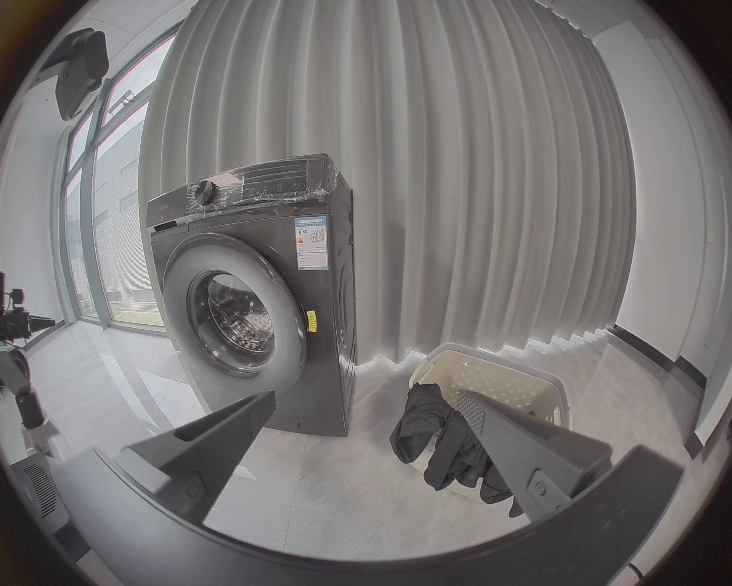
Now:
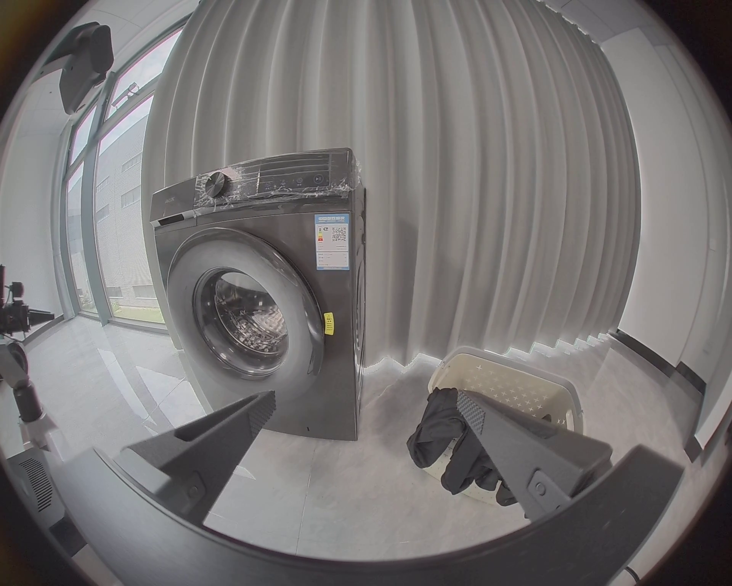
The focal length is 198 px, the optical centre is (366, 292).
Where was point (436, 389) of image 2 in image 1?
[416, 385]
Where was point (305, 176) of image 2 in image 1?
[285, 182]
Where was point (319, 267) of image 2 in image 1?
[300, 267]
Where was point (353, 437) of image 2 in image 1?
[343, 433]
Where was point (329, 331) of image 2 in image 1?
[313, 328]
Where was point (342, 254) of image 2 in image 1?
[321, 255]
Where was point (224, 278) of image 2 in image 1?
[217, 280]
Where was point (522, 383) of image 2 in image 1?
[509, 380]
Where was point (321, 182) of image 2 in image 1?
[299, 188]
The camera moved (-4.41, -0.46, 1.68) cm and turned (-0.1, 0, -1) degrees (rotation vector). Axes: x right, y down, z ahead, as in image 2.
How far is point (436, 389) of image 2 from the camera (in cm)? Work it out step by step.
In image 1: (416, 385)
Lens distortion: too large to triangulate
Depth by eye ≈ 38.8 cm
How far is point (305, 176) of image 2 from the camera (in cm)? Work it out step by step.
In image 1: (285, 182)
Lens distortion: too large to triangulate
Depth by eye ≈ 33.1 cm
